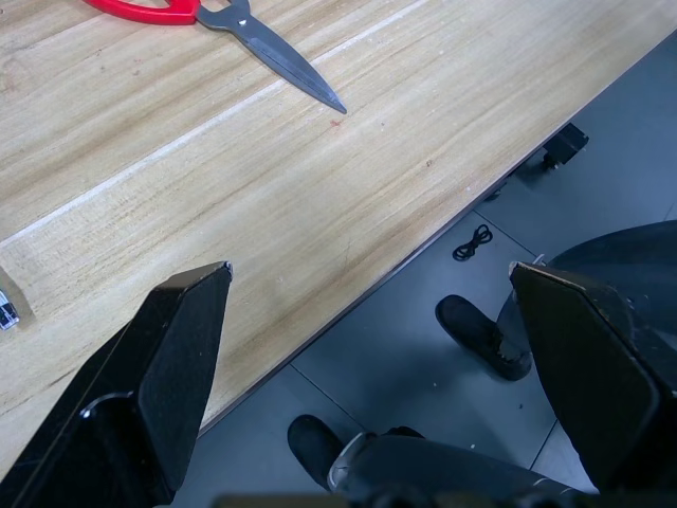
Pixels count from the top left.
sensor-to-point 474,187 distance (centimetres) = 21.7
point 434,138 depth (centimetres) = 22.4
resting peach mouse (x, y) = not found
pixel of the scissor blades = 276,58
